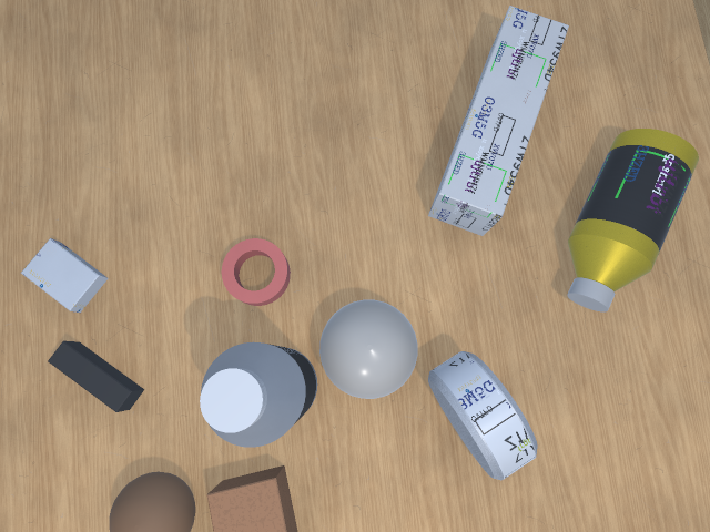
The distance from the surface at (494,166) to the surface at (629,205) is 10cm.
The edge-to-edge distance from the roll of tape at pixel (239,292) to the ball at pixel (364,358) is 5cm.
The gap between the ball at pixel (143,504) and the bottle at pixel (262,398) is 6cm.
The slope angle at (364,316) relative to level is 39 deg.
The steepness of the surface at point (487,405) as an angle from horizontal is 14 deg.
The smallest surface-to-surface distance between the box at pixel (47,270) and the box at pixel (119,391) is 2cm.
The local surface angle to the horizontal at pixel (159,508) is 35 deg.
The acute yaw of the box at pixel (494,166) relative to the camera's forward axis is 22 deg.
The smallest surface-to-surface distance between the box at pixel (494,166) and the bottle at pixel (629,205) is 6cm.
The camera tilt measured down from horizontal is 80 deg.
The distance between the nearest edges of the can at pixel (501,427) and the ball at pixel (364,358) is 1cm.
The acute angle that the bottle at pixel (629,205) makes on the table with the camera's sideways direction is 62 deg.
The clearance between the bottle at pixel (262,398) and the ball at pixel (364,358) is 1cm.
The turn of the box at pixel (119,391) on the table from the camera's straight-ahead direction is 55 deg.
